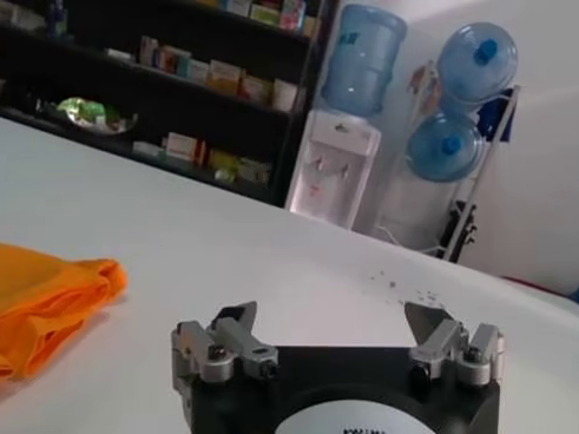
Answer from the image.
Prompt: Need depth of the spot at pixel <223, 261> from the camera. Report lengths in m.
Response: 0.47 m

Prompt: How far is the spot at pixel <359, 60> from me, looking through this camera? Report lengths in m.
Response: 1.47 m

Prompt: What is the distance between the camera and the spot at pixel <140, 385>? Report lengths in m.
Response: 0.28 m

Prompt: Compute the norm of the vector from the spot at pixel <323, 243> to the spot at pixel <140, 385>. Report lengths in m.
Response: 0.35 m

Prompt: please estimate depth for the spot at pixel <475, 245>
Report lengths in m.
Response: 1.93 m

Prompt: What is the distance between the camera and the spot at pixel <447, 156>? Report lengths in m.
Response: 1.38 m

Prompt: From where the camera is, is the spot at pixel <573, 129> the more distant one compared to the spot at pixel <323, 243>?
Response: Yes

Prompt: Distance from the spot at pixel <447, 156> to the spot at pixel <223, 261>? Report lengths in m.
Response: 1.16 m

